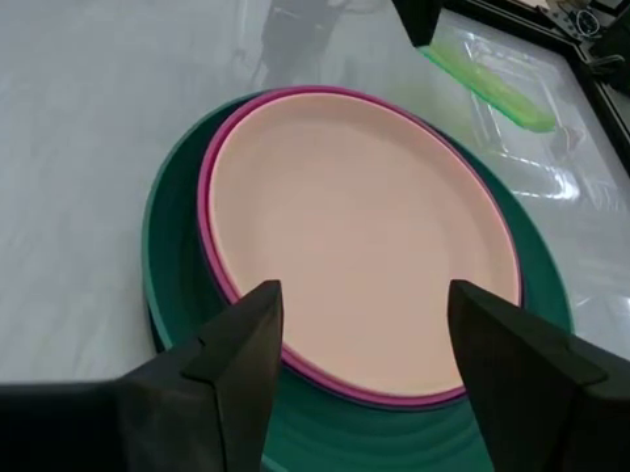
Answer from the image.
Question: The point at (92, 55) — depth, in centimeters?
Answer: 29.7

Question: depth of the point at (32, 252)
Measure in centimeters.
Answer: 21.2

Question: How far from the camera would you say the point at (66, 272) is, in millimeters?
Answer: 213

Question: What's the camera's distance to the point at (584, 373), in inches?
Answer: 2.4

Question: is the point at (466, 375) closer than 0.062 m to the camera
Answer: No.

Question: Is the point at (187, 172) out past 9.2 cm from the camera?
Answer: Yes.

